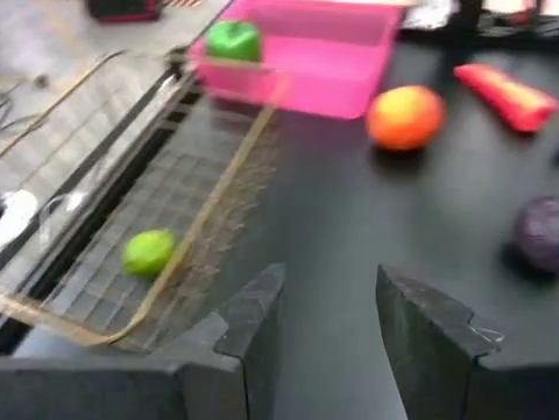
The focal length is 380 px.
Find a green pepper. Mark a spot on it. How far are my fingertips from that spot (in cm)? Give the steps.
Where the fingertips would meet: pixel (332, 279), depth: about 11.0 cm
Green pepper: pixel (233, 39), depth: about 50.7 cm
Ahead = object depth - fingertip depth = 50.7 - 11.0 = 39.7 cm
Right of the fingertips: about -9.7 cm
Down from the fingertips: about -25.4 cm
Distance = sqrt(ahead^2 + right^2 + down^2) = sqrt(39.7^2 + (-9.7)^2 + (-25.4)^2) = 48.1 cm
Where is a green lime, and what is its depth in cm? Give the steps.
Location: (148, 250)
Opposite edges: (148, 231), (148, 277)
Span in pixels = 277 - 231 = 46 px
Actual span: about 4.4 cm
Depth = focal length * actual span / span in pixels = 380 * 4.4 / 46 = 36.3 cm
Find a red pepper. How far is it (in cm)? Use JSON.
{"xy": [523, 105], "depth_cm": 44.6}
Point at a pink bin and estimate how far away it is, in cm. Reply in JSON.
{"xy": [326, 36], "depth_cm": 59.7}
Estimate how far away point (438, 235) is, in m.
0.383
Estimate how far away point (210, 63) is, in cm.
50.1
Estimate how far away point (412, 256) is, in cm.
37.1
